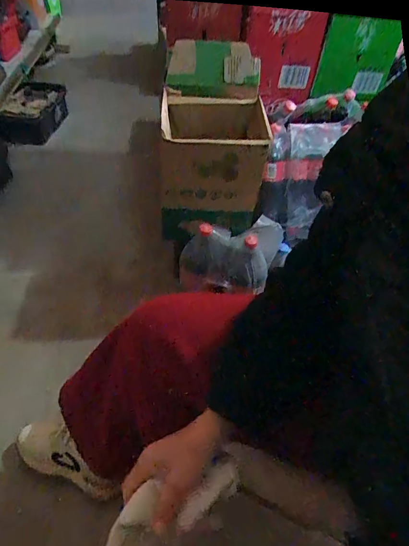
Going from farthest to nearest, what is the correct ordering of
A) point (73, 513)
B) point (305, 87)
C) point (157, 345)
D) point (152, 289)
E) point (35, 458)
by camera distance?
point (152, 289), point (305, 87), point (73, 513), point (35, 458), point (157, 345)

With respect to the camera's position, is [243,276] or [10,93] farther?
[10,93]

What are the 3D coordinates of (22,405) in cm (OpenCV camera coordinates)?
(-53.4, 38.9, 109.0)

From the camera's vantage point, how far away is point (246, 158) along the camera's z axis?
29.63 inches

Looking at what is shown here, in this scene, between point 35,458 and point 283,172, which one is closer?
point 35,458

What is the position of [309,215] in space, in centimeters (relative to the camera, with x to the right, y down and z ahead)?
(27.0, -14.9, 95.4)

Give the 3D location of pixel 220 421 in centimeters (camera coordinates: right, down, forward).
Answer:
(1.7, 16.1, 40.4)

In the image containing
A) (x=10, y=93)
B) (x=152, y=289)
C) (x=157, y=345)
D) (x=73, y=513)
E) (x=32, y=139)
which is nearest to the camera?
(x=157, y=345)

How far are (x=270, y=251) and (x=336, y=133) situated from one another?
333 millimetres

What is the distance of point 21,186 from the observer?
1.46 meters

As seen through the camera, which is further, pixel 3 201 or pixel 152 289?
pixel 3 201

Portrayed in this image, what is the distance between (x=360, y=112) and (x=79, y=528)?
4.013ft

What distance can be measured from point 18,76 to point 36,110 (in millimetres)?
128

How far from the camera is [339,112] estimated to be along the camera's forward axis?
1.00 meters

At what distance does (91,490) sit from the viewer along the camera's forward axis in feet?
2.39

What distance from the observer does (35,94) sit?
1.48 m

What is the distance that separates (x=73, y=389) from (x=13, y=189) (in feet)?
3.37

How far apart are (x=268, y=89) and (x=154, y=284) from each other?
66.4cm

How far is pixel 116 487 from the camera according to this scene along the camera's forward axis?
0.73m

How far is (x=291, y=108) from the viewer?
93.6cm

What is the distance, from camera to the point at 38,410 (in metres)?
1.12

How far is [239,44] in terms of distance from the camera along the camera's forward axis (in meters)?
0.80

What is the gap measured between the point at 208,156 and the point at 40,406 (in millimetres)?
897
